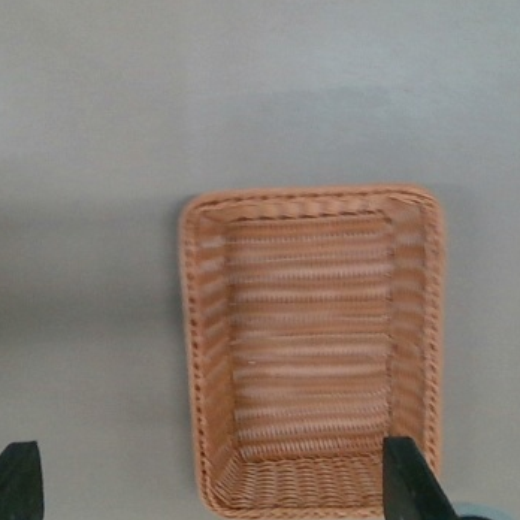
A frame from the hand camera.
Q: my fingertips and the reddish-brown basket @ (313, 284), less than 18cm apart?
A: No
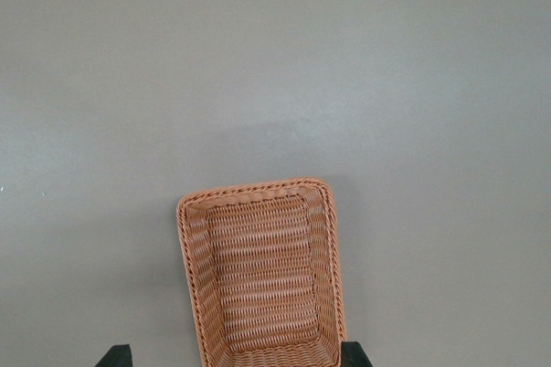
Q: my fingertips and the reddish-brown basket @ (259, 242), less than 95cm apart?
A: Yes
